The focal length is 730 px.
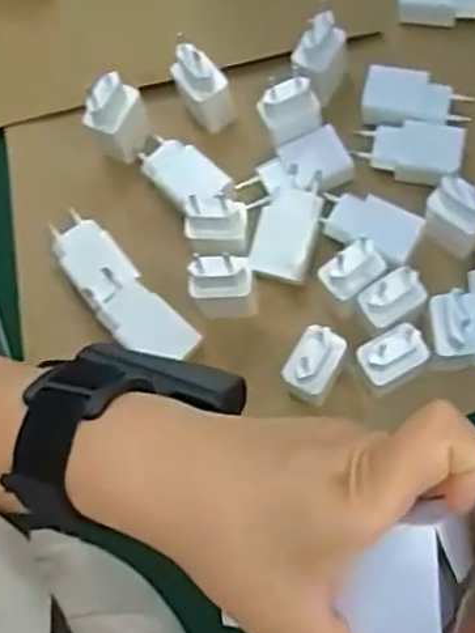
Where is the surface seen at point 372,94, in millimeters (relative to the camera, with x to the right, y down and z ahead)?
(97, -159, 513)

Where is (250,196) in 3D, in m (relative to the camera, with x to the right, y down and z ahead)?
(0.011, -0.086, 0.522)

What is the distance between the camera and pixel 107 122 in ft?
1.682

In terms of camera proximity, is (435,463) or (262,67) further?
(262,67)

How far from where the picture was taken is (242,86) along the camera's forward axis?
1.854 feet

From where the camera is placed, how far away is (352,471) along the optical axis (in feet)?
0.764

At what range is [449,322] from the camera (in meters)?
0.422

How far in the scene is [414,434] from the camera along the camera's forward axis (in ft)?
0.738

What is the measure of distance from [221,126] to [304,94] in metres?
0.088

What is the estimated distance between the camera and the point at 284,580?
0.768ft

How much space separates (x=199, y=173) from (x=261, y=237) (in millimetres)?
67

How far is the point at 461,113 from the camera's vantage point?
52.2 cm

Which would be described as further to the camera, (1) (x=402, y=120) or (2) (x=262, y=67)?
(2) (x=262, y=67)

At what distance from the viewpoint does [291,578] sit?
23.3cm

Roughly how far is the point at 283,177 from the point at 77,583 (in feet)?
0.951

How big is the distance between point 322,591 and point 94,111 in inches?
14.72

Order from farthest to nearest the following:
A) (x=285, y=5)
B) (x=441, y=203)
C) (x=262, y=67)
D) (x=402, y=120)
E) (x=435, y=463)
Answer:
(x=285, y=5), (x=262, y=67), (x=402, y=120), (x=441, y=203), (x=435, y=463)

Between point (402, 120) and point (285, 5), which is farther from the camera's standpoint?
point (285, 5)

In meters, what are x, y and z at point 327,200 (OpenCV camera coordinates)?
(0.064, -0.081, 0.503)

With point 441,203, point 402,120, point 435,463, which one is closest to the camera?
point 435,463

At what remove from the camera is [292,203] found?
0.498m

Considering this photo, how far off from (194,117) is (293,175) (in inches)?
4.20

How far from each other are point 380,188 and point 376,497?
1.085ft
